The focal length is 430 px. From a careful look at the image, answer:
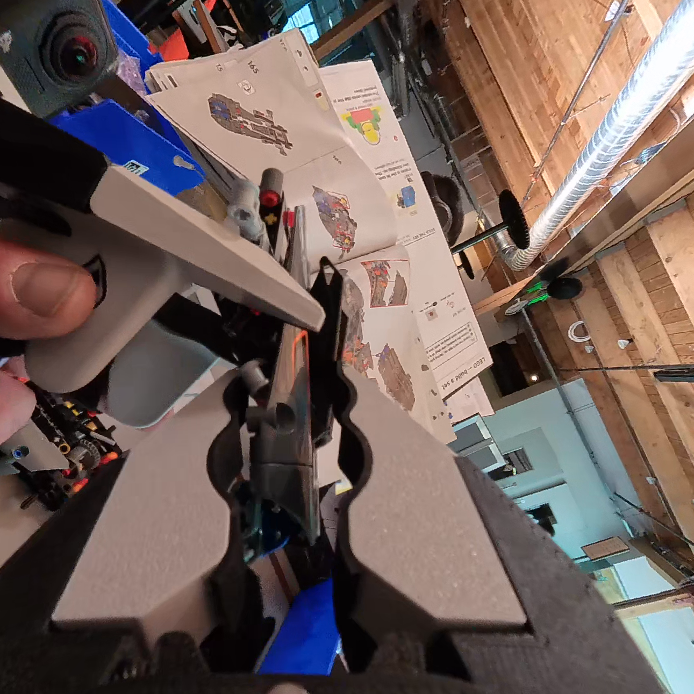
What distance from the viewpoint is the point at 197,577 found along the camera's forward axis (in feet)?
0.20

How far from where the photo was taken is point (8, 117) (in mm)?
105

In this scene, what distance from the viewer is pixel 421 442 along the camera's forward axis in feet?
0.32

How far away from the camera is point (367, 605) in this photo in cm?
6.7

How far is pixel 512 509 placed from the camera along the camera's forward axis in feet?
0.27

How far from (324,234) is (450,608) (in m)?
0.43

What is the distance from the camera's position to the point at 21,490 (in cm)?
26.8

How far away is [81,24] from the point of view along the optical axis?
0.561 ft

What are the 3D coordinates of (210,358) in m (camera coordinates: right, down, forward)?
(-0.060, 0.006, 0.182)

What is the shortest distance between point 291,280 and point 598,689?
99 mm

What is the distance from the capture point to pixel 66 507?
0.07 meters

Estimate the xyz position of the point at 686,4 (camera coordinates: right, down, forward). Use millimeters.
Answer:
(1454, -1461, 2382)

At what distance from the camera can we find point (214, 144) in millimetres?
426

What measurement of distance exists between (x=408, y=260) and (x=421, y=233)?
73 mm

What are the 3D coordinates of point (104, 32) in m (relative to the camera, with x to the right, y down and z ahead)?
(-0.097, -0.121, 0.179)
